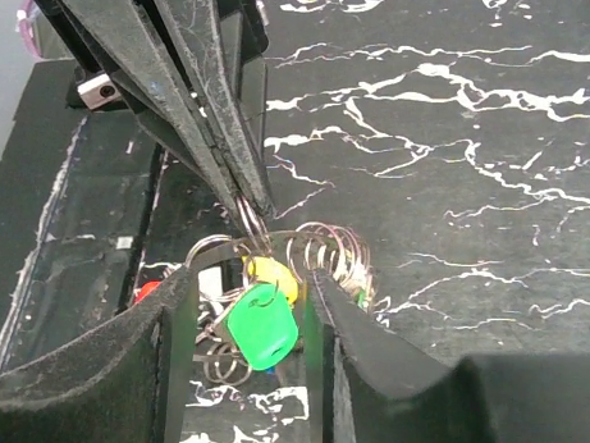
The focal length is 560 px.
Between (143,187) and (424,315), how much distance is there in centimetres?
20.0

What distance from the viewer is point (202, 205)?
0.36 metres

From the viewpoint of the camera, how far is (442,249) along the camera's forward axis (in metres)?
0.32

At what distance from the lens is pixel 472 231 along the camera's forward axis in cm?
32.2

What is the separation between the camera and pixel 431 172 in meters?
0.35

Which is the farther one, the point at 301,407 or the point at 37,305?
the point at 37,305

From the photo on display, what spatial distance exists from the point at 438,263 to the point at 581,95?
0.16 meters

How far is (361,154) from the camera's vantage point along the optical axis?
360 millimetres

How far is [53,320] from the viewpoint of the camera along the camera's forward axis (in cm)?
32.9

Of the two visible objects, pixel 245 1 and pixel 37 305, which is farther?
pixel 37 305

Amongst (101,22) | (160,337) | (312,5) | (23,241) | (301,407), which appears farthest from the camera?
(312,5)

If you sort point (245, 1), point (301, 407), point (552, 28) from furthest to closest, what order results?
point (552, 28) → point (301, 407) → point (245, 1)

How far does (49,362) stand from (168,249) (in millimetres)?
263

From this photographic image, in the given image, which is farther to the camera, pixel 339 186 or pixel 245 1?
pixel 339 186

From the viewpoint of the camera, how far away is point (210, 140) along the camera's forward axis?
164mm

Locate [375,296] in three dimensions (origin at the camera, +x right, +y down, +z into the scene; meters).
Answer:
(0.044, 0.041, 0.309)

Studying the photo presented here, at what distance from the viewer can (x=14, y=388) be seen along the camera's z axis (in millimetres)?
68

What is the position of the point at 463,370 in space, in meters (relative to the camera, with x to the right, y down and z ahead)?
(0.012, 0.010, 0.040)

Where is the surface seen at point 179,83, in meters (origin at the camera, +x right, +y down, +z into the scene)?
(-0.034, -0.040, 0.161)

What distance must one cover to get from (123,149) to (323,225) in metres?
0.16

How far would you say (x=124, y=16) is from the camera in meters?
0.16

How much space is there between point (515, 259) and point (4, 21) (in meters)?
0.47

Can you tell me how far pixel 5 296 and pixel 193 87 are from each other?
0.25 m
